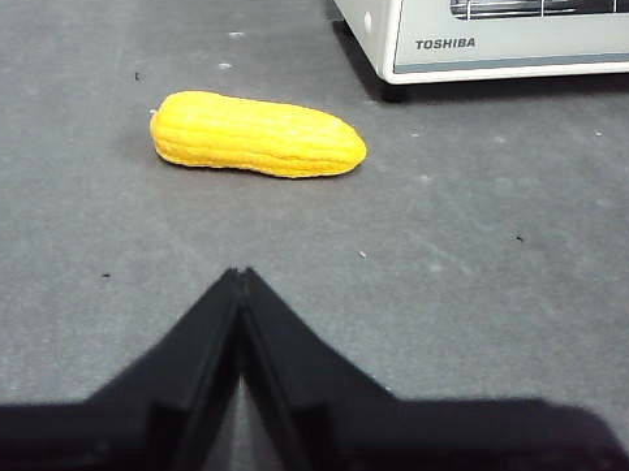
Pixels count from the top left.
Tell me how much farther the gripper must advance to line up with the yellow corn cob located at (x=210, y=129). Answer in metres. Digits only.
0.24

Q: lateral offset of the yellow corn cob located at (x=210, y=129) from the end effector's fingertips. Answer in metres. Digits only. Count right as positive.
-0.02

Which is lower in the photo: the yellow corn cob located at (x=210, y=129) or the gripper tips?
the gripper tips

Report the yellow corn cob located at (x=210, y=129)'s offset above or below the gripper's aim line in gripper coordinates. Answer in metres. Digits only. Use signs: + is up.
-0.03

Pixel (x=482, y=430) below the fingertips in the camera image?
yes

